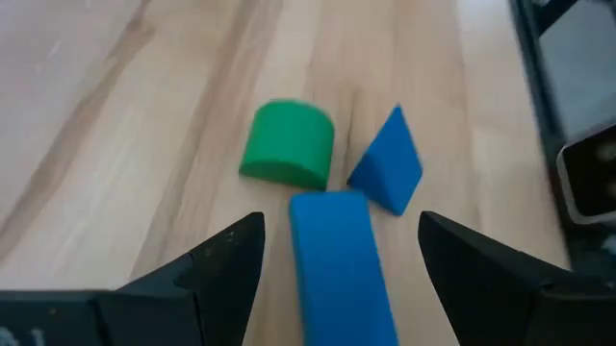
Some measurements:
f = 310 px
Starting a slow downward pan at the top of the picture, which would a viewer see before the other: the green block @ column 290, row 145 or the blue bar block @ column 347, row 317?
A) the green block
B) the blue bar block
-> A) the green block
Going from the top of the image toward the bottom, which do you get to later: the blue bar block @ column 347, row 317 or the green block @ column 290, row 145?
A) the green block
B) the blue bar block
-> B) the blue bar block
